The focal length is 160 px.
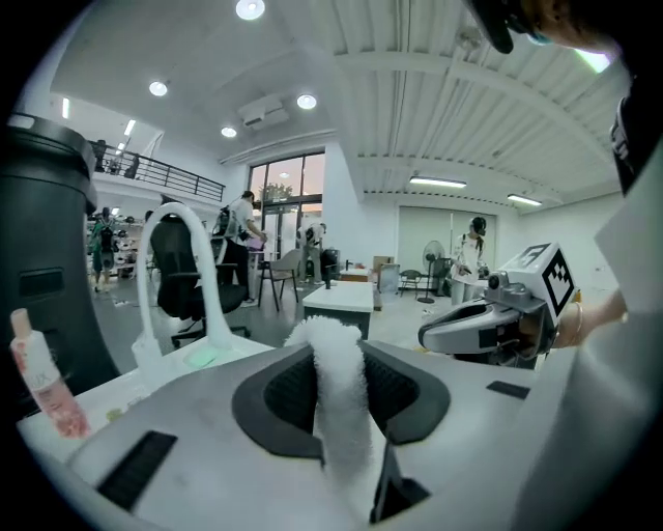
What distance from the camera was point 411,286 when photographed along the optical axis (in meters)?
4.23

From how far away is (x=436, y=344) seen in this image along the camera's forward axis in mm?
132

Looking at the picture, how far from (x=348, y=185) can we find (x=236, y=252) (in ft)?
13.41

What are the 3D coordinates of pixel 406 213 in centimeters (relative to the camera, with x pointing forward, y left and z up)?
(438.7, -213.8, 158.7)

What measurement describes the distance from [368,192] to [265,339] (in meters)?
4.67

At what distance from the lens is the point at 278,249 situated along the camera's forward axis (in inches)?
222.18

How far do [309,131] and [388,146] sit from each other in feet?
11.83

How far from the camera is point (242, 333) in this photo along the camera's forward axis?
4.081ft

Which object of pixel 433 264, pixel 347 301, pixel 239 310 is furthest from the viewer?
pixel 433 264

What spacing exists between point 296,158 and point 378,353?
680.3 centimetres

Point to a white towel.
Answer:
[340, 416]

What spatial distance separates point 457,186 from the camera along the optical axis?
2.54 metres

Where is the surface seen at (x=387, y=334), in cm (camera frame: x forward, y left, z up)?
(195.5, -69.9, -93.2)

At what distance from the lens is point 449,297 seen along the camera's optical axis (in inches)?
144.05

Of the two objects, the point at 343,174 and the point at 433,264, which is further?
the point at 343,174

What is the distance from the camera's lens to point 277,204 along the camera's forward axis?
18.139 ft

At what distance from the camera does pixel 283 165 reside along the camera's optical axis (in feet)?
17.62

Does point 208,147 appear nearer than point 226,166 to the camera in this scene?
Yes
